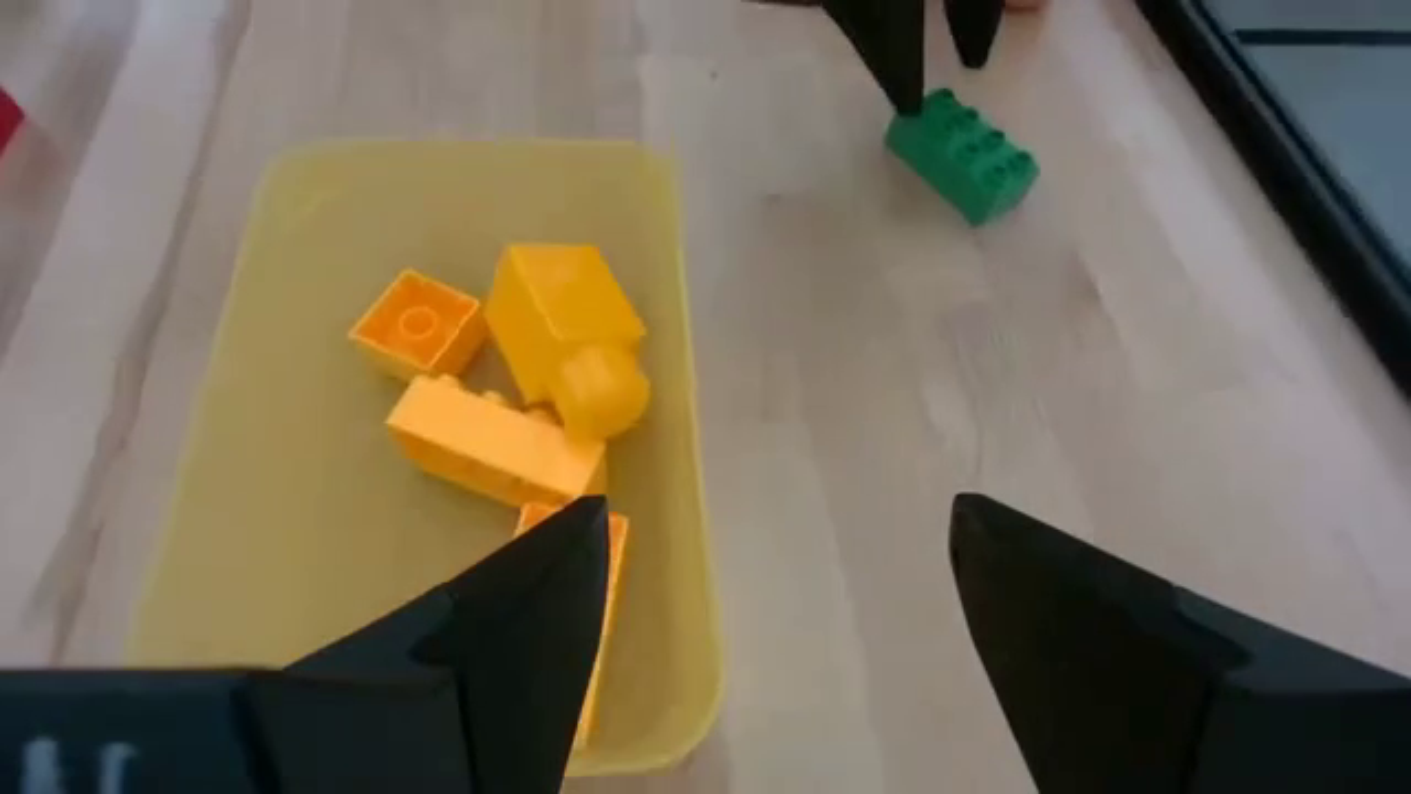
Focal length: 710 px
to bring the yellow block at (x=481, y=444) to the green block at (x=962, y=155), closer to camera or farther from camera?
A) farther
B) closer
A
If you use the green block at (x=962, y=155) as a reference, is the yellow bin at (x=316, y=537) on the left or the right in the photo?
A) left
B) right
A
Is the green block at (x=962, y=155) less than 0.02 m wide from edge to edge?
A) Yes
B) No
B
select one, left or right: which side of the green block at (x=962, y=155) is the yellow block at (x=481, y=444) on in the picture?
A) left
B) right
A
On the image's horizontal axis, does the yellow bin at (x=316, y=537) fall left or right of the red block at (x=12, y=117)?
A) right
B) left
A
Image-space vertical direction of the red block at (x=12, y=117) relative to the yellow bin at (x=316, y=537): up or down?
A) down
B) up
B
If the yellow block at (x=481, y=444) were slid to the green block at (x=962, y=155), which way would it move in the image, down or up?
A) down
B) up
B
